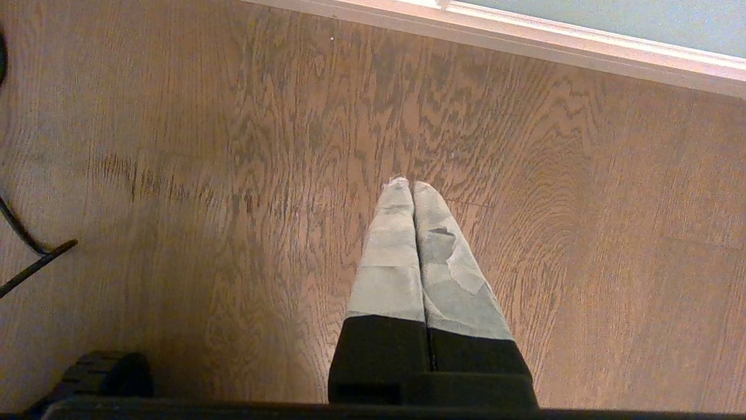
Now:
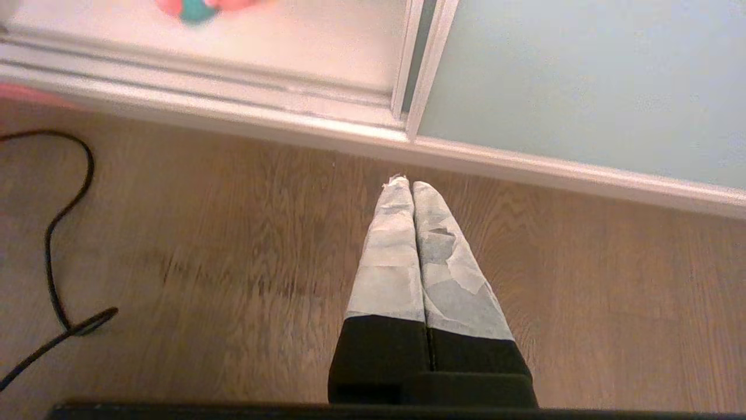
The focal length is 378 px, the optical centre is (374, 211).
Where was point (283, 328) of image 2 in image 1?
[278, 249]
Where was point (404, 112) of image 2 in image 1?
out of view
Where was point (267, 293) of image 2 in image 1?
[256, 209]
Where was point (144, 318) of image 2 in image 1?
[118, 237]
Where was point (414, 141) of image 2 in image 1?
[445, 7]
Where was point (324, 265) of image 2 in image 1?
[323, 177]
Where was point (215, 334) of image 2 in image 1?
[202, 255]
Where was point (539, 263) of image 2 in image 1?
[589, 178]
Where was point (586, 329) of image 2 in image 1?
[628, 255]
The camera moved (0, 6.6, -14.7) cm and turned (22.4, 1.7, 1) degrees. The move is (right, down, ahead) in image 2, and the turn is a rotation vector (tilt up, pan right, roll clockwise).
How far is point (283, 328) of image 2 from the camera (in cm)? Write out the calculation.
In image 1: (278, 249)
Lens distortion: small
Without the rotation = (278, 249) rotated by (-22.4, -1.7, -1) degrees = (255, 416)
Disparity in y = 416 - 328 = 88 px
Pixels from centre = 416 - 211 = 205 px
Depth = (focal length * move down - pixels from centre * move ahead) / disparity = (378 * 6.6 - 205 * (-14.7)) / 88 = (2494.8 - (-3013.5)) / 88 = 5508.3 / 88 = 62.6 cm
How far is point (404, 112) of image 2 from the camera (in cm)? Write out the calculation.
In image 1: out of view, so can't triangulate
Estimated depth ≈ 62.8 cm
